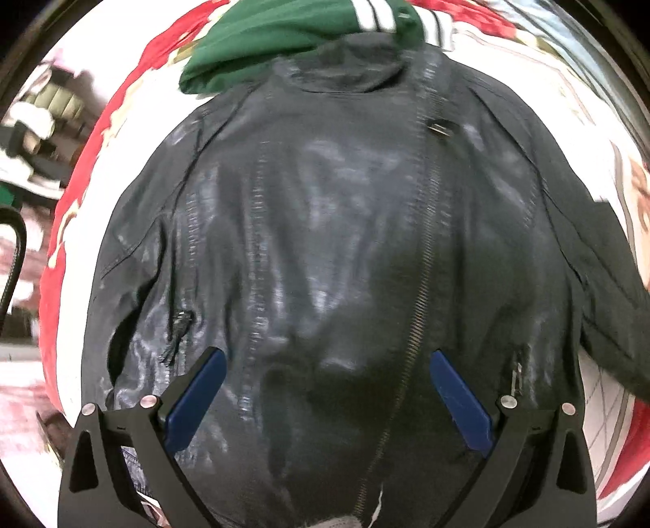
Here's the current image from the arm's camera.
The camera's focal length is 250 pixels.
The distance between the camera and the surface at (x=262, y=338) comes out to 0.185 m.
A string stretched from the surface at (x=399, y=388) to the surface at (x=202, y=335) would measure 0.168 m.
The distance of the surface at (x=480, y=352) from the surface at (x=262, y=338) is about 0.166 m.
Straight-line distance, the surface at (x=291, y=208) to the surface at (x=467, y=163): 0.157 m.
